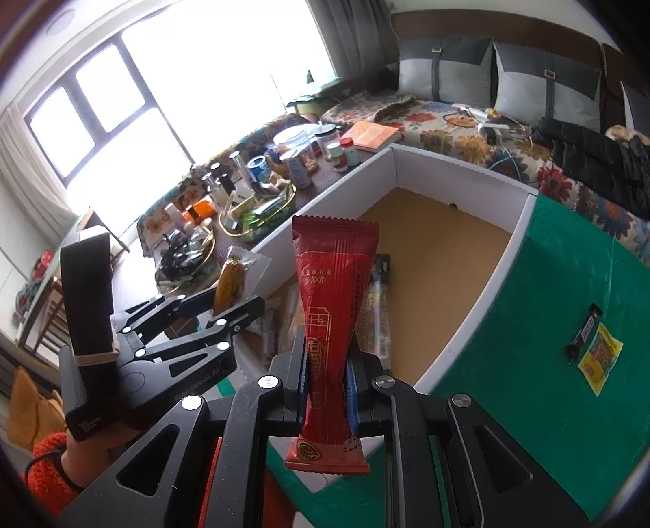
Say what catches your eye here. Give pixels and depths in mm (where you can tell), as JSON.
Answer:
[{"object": "yellow packet", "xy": [601, 358]}, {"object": "green cloth", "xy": [548, 260]}, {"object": "long red snack packet", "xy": [333, 309], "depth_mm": 96}, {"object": "small dark bar", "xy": [585, 333]}]

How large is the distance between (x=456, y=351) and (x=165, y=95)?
295.9cm

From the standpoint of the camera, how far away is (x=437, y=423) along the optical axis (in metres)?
0.06

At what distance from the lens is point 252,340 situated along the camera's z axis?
38.0 cm

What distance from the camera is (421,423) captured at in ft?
0.18

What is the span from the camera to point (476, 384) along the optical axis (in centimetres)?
24.5

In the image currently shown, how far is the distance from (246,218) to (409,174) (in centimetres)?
43.9

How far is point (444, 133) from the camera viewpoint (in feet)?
2.50

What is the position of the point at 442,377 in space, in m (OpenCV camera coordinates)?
(0.107, 0.096, 0.189)

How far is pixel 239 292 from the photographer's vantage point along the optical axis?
0.21 metres

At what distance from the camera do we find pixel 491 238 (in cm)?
36.0

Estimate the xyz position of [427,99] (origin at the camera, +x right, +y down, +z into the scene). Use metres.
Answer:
(0.545, -0.877, 0.997)

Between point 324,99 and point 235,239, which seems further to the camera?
point 324,99

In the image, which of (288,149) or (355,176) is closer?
(355,176)

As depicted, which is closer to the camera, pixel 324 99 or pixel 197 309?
pixel 197 309

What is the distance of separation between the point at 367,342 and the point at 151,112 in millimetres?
2887

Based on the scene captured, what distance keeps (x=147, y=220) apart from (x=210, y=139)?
1.97 m

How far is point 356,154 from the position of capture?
0.75 m
